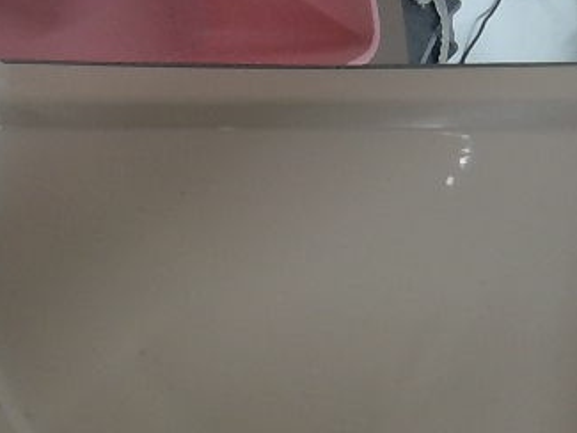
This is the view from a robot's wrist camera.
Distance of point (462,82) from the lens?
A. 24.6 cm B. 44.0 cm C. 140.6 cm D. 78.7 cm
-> A
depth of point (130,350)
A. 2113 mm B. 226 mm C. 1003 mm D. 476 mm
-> B
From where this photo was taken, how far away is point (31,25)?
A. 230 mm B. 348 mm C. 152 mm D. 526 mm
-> B
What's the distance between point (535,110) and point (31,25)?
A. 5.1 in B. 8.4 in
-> B
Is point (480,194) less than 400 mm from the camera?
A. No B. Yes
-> B
